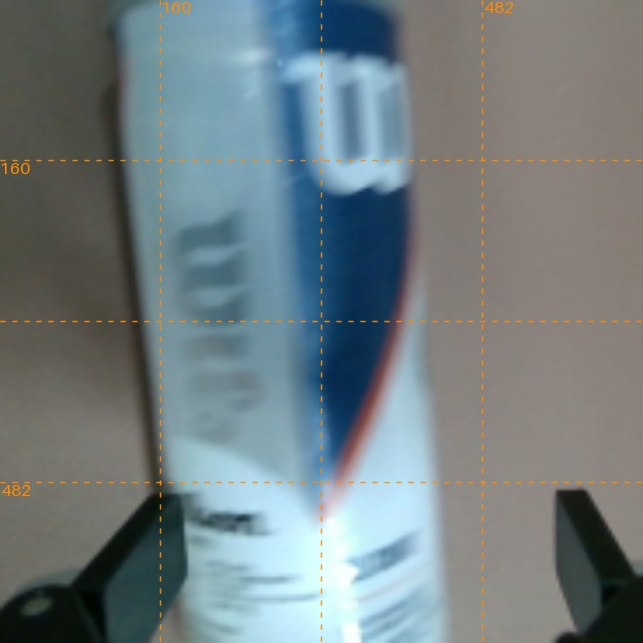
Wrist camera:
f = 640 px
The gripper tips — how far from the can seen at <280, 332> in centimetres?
The can seen at <280, 332> is located 5.6 centimeters from the end effector's fingertips.

